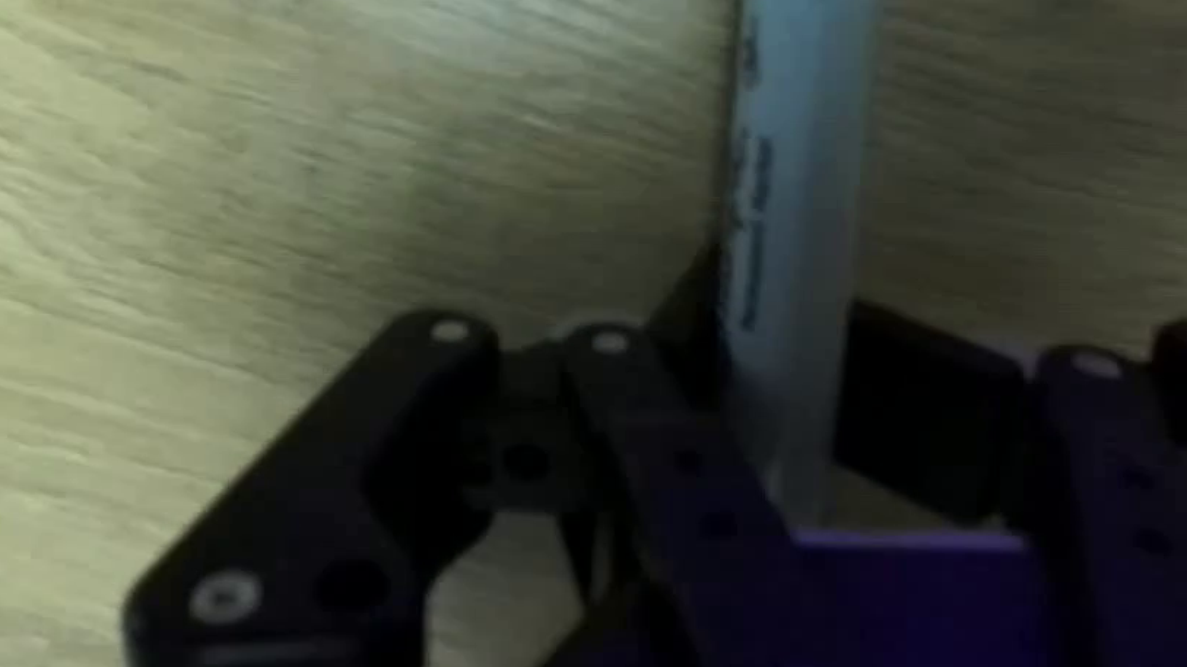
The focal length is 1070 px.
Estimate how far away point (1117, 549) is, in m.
0.085
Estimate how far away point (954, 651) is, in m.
0.084
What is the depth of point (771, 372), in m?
0.136
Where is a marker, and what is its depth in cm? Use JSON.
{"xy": [808, 64], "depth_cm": 12.9}
